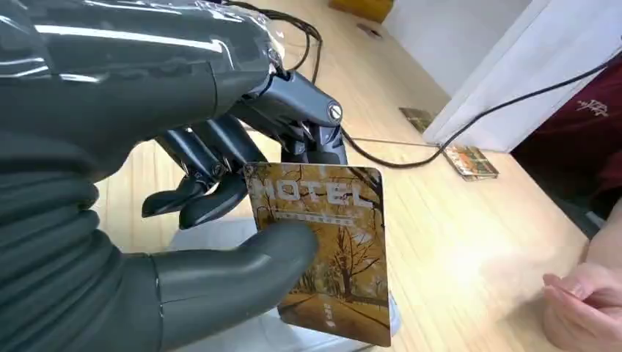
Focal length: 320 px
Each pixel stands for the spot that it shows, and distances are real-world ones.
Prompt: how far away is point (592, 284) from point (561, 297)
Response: about 2.8 cm

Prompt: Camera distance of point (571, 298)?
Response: about 23.6 cm

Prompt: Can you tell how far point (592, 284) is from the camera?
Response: about 24.2 cm

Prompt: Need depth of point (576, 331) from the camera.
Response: about 23.9 cm

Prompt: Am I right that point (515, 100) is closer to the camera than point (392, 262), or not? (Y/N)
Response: N

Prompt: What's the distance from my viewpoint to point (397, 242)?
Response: about 27.3 cm

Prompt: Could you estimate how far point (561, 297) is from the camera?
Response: about 23.9 cm

